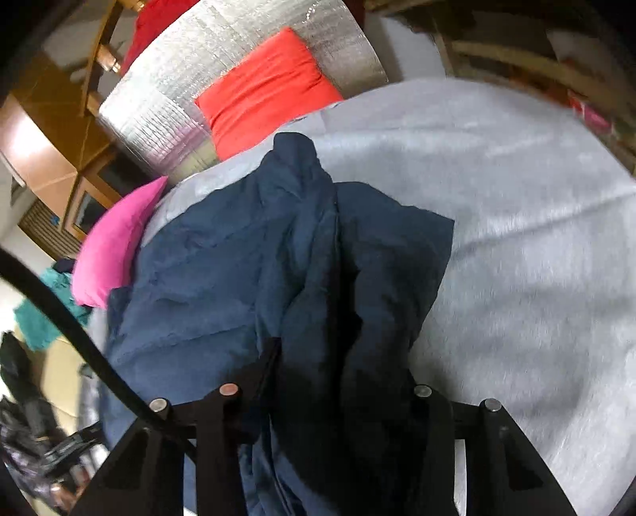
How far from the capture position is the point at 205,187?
496mm

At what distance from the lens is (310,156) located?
197 millimetres

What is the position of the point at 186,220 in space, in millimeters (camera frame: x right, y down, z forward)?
(-142, -62, 222)

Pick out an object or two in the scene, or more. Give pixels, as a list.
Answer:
- silvery quilted headboard (213, 49)
- black cable (80, 337)

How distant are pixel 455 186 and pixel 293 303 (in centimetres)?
16.5

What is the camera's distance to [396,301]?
117 millimetres

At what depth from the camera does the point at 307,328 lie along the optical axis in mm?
109

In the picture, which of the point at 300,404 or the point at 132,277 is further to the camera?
the point at 132,277

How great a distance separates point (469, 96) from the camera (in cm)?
23.9

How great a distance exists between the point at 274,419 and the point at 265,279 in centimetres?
8.3

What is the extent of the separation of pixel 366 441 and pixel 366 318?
0.056 m

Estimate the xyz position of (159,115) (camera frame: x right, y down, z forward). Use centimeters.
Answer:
(-60.8, -61.4, 60.1)

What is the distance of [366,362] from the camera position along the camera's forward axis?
0.094 meters

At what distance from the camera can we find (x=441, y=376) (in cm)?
11.8

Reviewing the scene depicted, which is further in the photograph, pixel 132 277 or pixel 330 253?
pixel 132 277

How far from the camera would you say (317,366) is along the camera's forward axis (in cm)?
9.5

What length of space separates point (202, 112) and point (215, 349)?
2.954 ft
